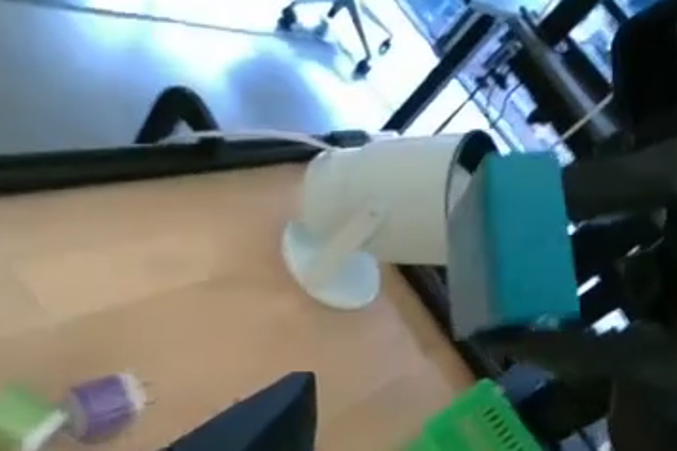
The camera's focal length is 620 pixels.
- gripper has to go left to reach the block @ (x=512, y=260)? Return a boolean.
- false
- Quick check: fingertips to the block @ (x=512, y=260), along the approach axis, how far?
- 20 mm
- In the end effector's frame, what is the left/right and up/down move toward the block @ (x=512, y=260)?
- right: 11 mm, up: 20 mm
